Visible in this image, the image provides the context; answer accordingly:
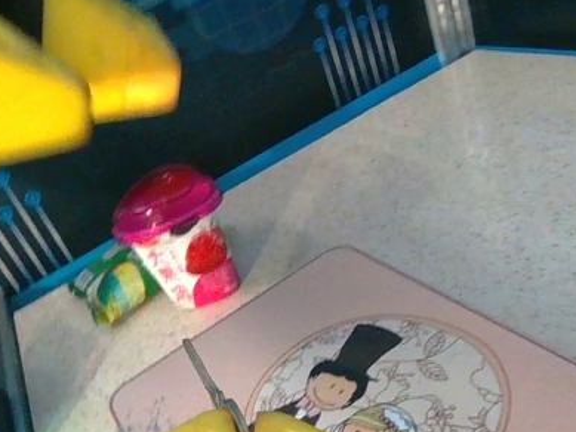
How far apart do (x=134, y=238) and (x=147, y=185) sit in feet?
0.177

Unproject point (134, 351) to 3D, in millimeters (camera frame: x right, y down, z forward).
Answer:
(-135, 119, 497)

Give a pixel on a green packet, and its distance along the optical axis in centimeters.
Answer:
(113, 284), 54.8 centimeters

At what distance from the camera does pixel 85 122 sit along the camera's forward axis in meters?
0.146

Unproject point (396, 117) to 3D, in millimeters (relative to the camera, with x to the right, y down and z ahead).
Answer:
(133, -122, 739)

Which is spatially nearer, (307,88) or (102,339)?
(102,339)

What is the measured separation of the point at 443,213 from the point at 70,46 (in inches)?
15.31

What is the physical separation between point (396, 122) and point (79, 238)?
42.2cm

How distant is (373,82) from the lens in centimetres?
87.1

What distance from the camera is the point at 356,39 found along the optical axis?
0.832 meters

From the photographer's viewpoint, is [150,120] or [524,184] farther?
[150,120]

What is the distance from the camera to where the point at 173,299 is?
1.706 ft

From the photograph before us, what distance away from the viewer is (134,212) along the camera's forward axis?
1.559 ft

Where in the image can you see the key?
(208, 385)

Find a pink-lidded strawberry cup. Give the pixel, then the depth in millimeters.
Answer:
(172,233), 467 millimeters

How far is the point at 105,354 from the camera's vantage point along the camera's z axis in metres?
0.506

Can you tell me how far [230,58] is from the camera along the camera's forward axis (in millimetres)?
750

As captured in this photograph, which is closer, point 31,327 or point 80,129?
point 80,129

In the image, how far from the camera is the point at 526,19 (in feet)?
2.628

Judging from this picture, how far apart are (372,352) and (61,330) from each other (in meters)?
0.391
